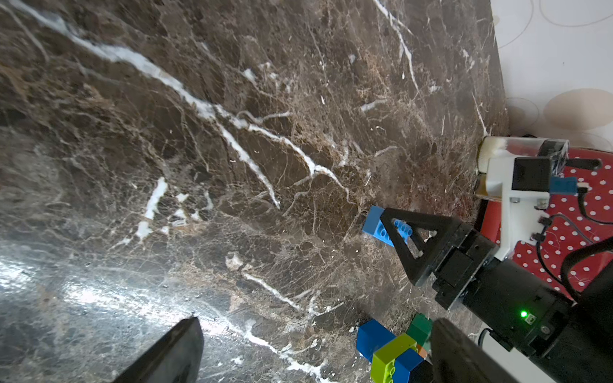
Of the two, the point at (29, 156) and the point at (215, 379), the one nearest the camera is the point at (29, 156).
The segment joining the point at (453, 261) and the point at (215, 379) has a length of 8.9in.
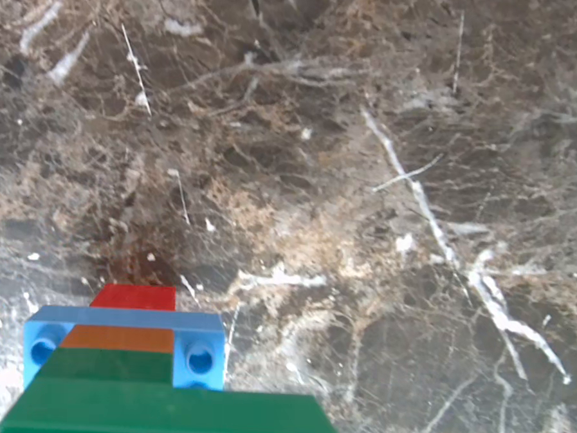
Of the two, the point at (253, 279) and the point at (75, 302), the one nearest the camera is the point at (75, 302).
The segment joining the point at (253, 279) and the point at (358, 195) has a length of 2.4in.
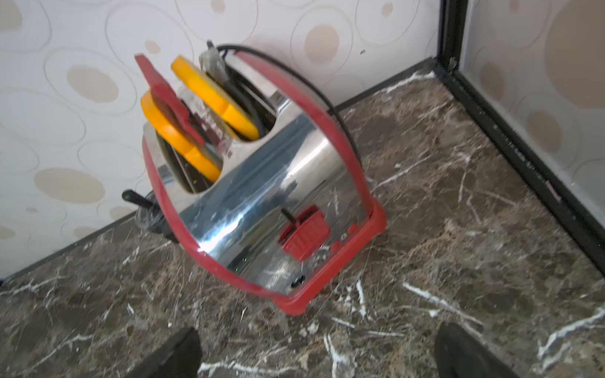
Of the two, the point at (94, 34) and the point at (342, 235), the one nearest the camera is the point at (342, 235).
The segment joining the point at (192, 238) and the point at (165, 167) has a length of 3.0in.
